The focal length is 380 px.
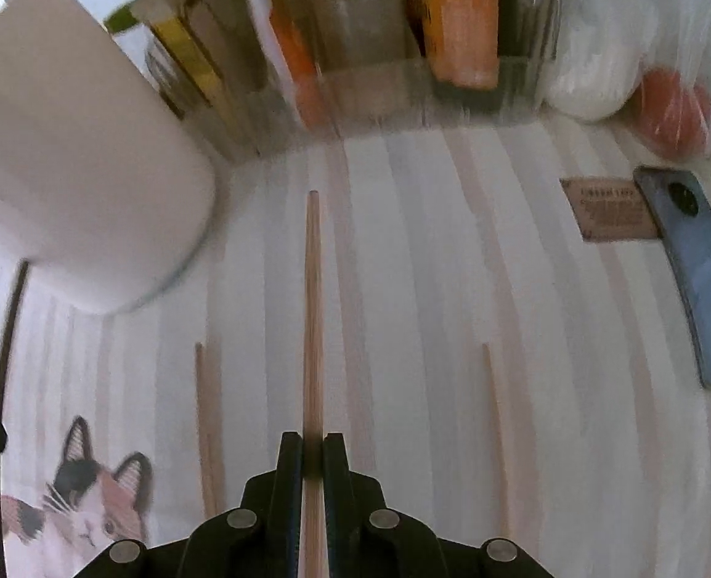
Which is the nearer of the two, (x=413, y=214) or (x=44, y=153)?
(x=44, y=153)

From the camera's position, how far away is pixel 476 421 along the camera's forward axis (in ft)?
0.59

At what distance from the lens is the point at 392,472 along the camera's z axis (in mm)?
174

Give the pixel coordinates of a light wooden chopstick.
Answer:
(313, 310)

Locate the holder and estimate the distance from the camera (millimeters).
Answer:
[56,175], 129 millimeters

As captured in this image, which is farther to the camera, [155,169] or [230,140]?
[230,140]

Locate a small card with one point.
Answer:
(607,209)

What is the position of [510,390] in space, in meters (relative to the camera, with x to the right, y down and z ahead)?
(0.083, 0.050, 0.182)

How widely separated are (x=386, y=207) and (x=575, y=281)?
0.406 ft

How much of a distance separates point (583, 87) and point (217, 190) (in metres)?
0.27

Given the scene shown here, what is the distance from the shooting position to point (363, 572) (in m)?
0.06

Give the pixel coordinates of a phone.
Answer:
[703, 286]

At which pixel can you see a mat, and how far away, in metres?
[208,421], 0.194 metres

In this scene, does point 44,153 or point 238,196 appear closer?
point 44,153

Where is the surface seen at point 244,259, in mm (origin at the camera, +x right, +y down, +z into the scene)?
(-69, -20, 232)

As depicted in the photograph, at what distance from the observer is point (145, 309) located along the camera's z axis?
22.8 centimetres

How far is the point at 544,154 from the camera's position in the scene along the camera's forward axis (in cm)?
23.6

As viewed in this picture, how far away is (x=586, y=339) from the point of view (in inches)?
7.34

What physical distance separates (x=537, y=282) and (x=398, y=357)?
93 millimetres

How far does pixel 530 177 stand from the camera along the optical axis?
23.0 centimetres

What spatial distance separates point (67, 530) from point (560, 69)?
47.4 centimetres

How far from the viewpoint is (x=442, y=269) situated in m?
0.21
